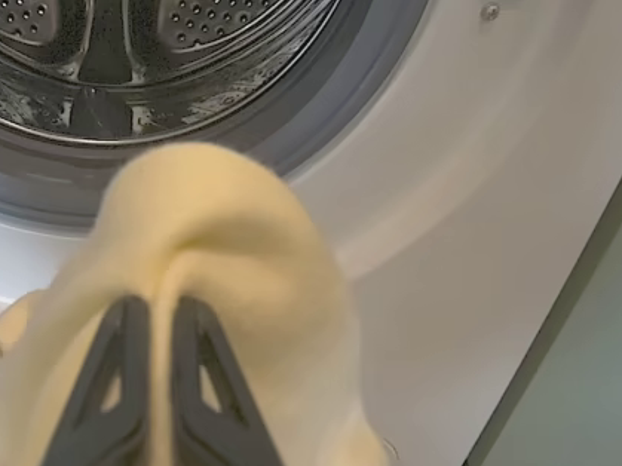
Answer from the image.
Find how much deeper the spot at (386, 404) is than the cloth located at (199, 251) in this image. Tell me briefly.
The spot at (386, 404) is 44.4 cm farther back.
I need to know if the spot at (8, 281) is closer than 90 cm to the camera. (Y/N)
Y
Along the viewing direction, how far away is the spot at (408, 207)? Tell me briefly.
Its depth is about 44.4 cm.
If you measured from the camera, how much farther would the spot at (538, 350) be than the spot at (210, 279)? Tell me briefly.
Just about 43.1 cm.
distance from camera to the spot at (570, 193)? Tell me briefly.
Roughly 44.6 cm from the viewpoint.
I want to know how far the spot at (291, 248) is from the camera. Tell me briefly.
It's roughly 11.4 cm from the lens.
How far is the cloth located at (199, 251) located from the spot at (386, 404)? Tell me briefly.
My estimate is 46.5 cm.
